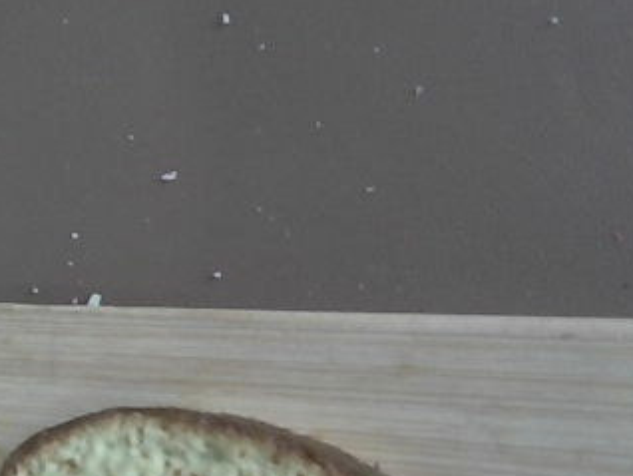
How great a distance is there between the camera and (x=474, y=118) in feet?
0.697

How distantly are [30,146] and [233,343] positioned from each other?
0.280 ft

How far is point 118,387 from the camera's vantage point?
20.4 centimetres

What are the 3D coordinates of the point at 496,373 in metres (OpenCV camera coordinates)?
(0.036, 0.027, 0.184)

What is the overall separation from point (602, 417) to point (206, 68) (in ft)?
0.408

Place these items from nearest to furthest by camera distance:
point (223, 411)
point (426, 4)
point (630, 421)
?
point (630, 421) < point (223, 411) < point (426, 4)

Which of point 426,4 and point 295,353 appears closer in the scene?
point 295,353

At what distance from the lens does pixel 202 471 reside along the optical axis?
17.7cm

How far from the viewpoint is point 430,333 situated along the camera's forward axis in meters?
0.189

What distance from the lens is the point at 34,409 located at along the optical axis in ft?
0.684

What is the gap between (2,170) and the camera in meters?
0.242

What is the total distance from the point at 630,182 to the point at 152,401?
113 mm

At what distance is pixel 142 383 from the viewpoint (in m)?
0.203

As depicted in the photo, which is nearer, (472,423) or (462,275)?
(472,423)

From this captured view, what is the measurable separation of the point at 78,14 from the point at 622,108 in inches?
5.39

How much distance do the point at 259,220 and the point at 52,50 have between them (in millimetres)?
76

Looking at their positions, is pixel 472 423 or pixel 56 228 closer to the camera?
pixel 472 423

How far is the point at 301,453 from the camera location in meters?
0.173

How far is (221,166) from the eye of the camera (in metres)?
0.226

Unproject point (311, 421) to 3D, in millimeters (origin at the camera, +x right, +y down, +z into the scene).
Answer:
(-1, 38, 192)

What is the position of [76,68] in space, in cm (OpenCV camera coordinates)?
(-6.3, -4.4, 24.1)

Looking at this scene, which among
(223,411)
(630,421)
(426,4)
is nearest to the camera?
(630,421)

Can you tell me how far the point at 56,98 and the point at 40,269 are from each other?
1.79 inches
